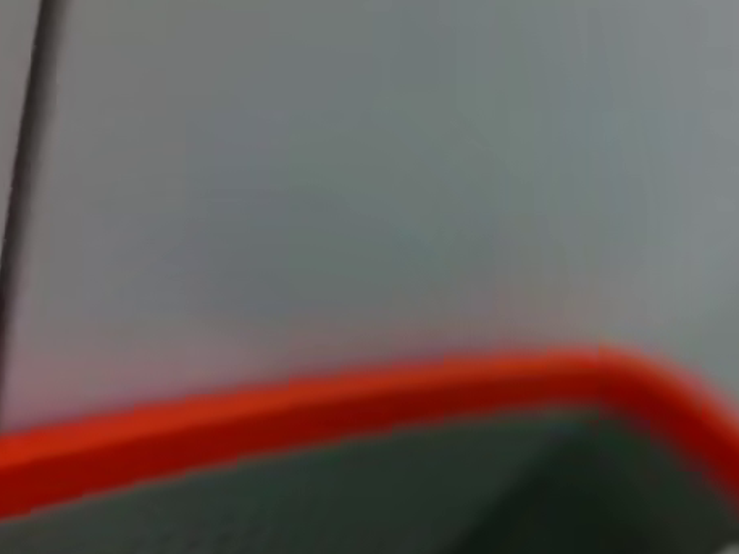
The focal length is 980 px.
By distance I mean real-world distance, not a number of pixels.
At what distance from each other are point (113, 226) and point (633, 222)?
18.5 cm

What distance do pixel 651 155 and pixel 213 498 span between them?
6.72 inches

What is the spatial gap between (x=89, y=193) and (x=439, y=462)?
0.589ft

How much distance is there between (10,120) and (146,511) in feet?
0.41

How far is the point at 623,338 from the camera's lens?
386 millimetres

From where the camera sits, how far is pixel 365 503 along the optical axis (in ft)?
1.10

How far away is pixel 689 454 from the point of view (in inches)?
13.63

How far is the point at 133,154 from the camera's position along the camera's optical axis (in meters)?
0.21

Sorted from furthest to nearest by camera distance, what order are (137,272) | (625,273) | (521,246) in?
(625,273) > (521,246) > (137,272)

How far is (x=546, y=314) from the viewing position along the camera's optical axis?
34.1cm

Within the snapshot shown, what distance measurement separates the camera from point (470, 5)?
9.02 inches

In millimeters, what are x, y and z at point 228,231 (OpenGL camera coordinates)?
(-34, 11, -237)

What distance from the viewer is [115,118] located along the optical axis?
19.9 cm

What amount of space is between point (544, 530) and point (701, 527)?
0.210ft

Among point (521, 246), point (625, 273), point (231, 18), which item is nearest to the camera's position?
point (231, 18)

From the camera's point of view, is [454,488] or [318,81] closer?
[318,81]

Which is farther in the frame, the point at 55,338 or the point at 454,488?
the point at 454,488

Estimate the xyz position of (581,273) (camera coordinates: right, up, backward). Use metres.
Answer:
(0.073, 0.001, -0.336)

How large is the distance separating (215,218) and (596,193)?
0.13m

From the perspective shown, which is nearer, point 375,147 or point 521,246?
point 375,147

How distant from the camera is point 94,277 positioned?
225 mm

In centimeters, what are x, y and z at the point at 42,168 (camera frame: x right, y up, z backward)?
(-6.5, 2.2, -19.9)

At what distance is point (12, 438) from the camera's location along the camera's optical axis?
238 mm
